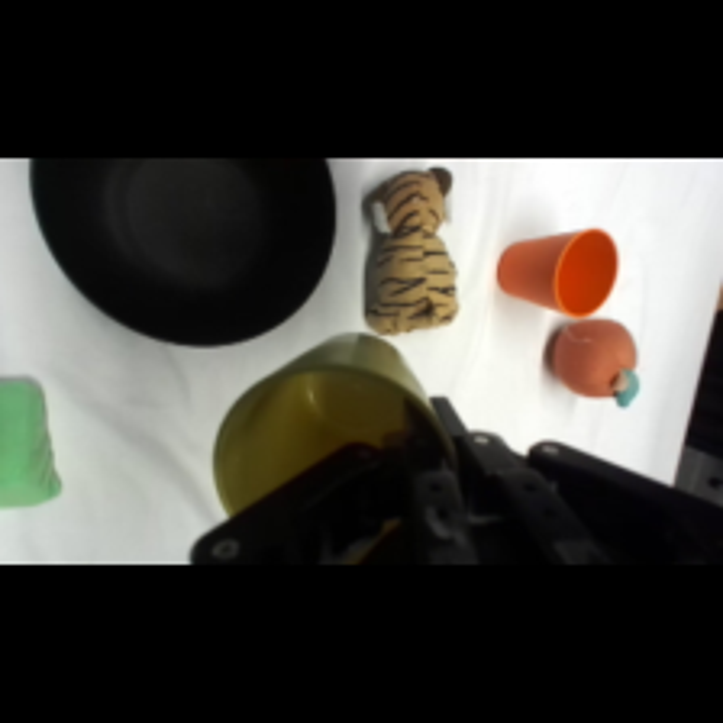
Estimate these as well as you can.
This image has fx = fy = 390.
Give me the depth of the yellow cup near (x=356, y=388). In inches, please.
7.6 inches
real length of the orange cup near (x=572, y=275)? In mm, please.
97 millimeters
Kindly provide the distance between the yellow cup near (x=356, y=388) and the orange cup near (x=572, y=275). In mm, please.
320 millimeters
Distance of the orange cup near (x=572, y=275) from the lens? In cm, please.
40.2 centimeters
